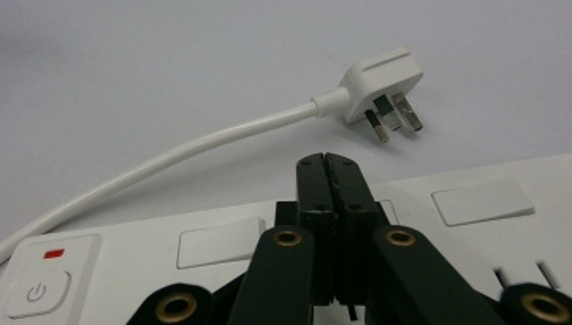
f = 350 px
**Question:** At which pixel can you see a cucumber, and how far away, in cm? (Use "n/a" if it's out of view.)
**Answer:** n/a

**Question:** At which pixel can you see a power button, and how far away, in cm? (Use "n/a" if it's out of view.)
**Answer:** (35, 294), 10.9 cm

